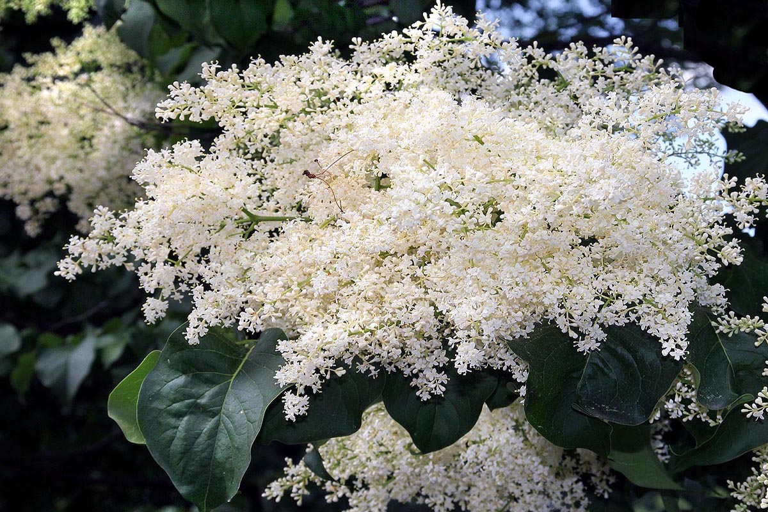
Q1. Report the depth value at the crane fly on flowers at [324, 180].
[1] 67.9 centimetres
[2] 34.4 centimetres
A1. 1

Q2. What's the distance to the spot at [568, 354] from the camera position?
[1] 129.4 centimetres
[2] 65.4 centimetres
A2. 2

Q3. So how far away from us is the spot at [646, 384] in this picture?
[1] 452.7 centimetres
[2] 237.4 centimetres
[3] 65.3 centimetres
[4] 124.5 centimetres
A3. 3

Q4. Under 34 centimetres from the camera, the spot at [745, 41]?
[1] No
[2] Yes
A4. 1

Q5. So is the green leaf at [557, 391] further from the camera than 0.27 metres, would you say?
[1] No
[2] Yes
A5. 2

